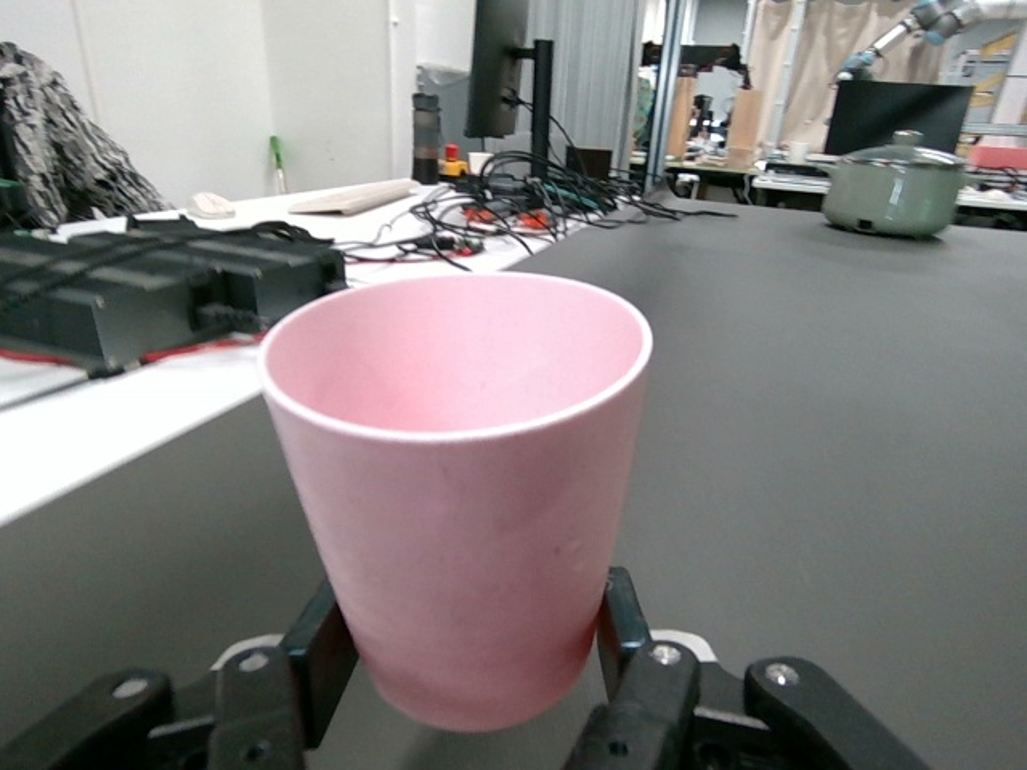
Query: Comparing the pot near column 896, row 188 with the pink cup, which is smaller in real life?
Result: pink cup
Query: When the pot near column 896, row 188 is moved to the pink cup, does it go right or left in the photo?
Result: left
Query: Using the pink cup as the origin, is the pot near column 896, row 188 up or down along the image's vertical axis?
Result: up
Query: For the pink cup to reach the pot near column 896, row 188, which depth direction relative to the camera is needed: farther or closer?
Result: farther
